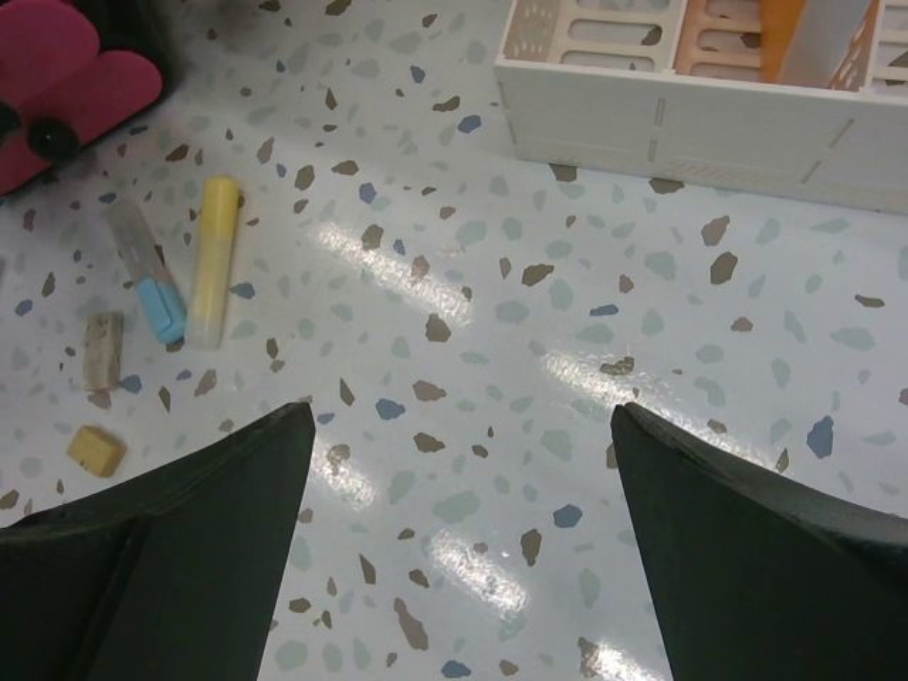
Taking x to grow rightward, would the offset dx = x_object - x_centre for the beige block at column 98, row 349 be negative or positive?
a) negative
b) positive
Answer:
a
If a horizontal line swept up the image from its bottom edge, which would it touch first, the small tan cube at column 95, row 450 or the yellow marker at column 213, row 260?
a) the small tan cube
b) the yellow marker
Answer:
a
If you stood in front of the camera looking at it, would the small tan cube at column 95, row 450 be on your left?
a) no
b) yes
Answer:
a
